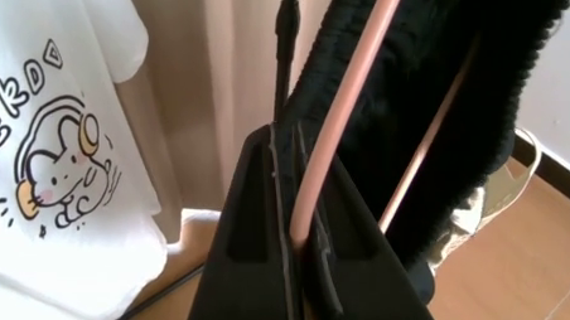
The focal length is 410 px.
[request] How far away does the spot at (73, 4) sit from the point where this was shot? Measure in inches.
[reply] 18.4 in.
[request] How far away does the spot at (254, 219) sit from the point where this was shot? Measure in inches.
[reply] 3.6 in.
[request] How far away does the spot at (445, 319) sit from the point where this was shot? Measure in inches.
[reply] 45.8 in.
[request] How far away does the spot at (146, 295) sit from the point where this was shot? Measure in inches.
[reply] 44.6 in.
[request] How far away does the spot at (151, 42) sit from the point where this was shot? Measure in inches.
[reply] 29.0 in.
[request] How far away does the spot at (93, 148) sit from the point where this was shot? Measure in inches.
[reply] 21.0 in.
